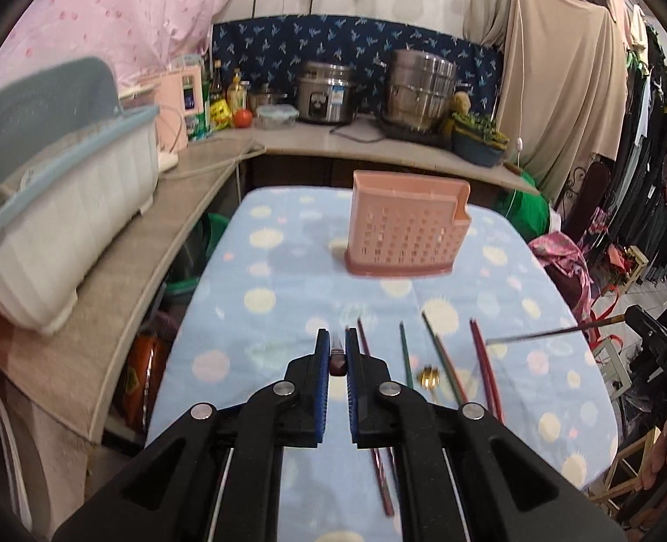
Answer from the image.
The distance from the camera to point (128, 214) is 33.1 centimetres.
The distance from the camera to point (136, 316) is 24.7 centimetres.
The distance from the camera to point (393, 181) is 37.2 centimetres.
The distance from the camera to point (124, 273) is 28.5 centimetres.
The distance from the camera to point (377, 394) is 7.4 centimetres.
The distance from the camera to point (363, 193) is 32.5 centimetres.
